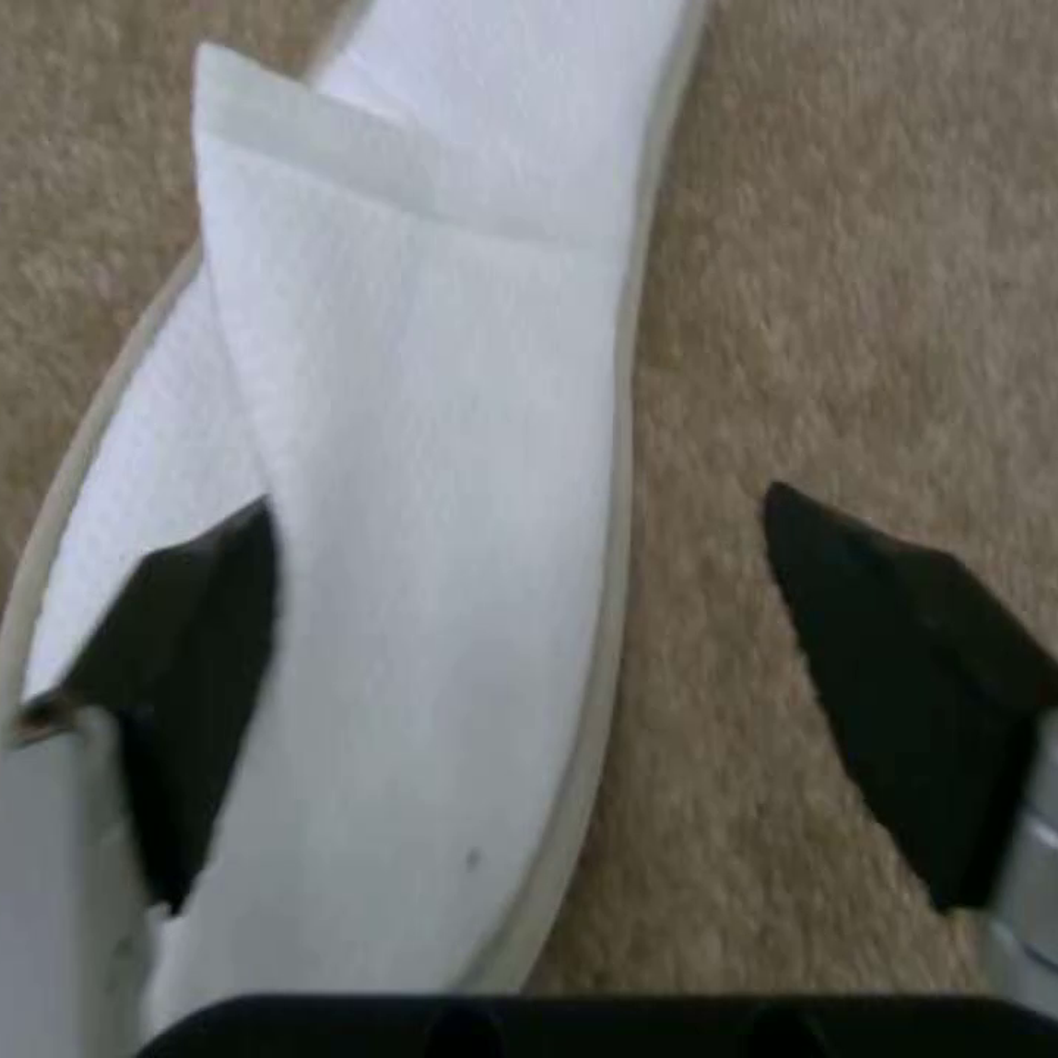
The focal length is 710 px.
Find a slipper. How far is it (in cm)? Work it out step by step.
Position in the image: (391, 347)
Endpoints: (63, 463), (626, 538)
Size in the image = sqrt((626 - 63)**2 + (538 - 463)**2) = 568 px
True size ~ 11.6 cm
Distance = focal length * true size / size in the image = 710 * 11.6 / 568 = 14.5 cm
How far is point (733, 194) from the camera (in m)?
0.191
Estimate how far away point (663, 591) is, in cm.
14.9
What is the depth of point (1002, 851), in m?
0.083
